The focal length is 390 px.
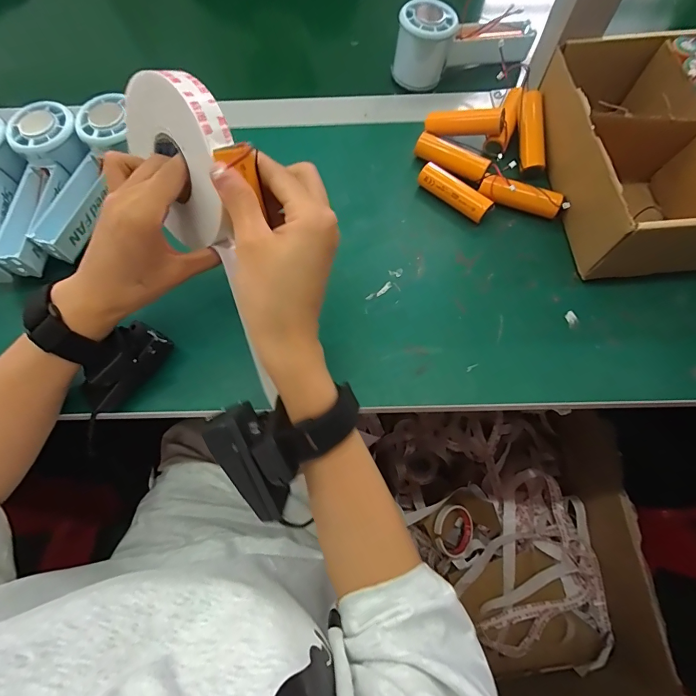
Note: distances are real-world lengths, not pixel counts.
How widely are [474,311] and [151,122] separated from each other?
275 millimetres

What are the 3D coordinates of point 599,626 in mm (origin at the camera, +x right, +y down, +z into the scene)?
(441, 489, 680)

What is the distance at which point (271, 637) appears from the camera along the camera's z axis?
20.9cm

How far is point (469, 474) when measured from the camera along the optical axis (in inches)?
31.92

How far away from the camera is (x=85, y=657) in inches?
7.42

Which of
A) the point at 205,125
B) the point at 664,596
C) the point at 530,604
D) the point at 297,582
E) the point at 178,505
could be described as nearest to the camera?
the point at 205,125

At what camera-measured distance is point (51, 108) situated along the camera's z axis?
341 millimetres

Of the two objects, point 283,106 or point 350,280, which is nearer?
point 350,280

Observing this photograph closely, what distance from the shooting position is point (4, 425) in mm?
272

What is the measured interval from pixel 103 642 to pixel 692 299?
1.567 ft

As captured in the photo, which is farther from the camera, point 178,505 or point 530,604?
point 530,604

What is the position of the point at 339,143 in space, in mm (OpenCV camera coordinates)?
(-8, -210, 397)

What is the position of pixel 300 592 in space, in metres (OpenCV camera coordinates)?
(-0.037, 0.190, 0.302)

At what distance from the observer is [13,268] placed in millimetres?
331

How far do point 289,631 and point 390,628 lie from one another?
0.06 meters

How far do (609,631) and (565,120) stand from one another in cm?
80.4

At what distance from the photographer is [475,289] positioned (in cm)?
33.9

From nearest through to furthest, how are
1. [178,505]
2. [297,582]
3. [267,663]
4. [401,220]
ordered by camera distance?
1. [267,663]
2. [297,582]
3. [401,220]
4. [178,505]

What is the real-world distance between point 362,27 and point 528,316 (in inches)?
41.22

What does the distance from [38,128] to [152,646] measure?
0.41 m

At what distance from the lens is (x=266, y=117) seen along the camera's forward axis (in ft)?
1.37

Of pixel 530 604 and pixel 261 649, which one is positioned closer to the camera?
pixel 261 649

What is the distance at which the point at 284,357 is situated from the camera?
218mm
